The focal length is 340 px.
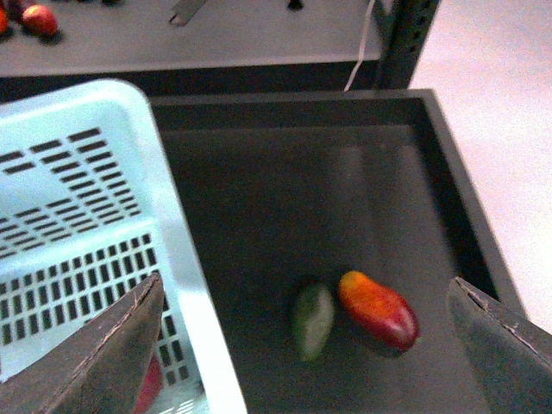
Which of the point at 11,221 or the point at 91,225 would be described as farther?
the point at 91,225

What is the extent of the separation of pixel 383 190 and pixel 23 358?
1.865 ft

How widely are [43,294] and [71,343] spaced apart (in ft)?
1.329

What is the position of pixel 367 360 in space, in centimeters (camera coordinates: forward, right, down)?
(45.2, 12.1, 19.7)

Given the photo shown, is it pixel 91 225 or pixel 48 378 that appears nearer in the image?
pixel 48 378

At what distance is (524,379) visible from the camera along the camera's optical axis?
2.86 inches

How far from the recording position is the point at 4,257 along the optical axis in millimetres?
387

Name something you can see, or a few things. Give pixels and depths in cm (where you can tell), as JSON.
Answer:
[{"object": "dark green oval fruit", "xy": [312, 320], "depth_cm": 44.9}, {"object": "apple", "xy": [148, 385]}, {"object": "dark bin", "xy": [449, 172], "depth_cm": 55.9}, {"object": "elongated red-orange fruit", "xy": [378, 310], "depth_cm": 45.1}]

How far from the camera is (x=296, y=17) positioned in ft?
3.107

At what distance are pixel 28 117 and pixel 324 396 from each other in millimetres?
428

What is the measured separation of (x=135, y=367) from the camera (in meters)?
0.083

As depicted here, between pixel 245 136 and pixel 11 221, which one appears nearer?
pixel 11 221

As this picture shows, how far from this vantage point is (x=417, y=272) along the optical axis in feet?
1.722

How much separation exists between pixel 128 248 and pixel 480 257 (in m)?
0.464

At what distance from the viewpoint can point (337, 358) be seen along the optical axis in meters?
0.454

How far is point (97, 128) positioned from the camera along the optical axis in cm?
28.2

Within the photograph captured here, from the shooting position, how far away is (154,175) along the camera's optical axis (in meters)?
0.230

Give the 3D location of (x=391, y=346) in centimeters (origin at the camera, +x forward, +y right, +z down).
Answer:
(44.9, 15.1, 17.8)
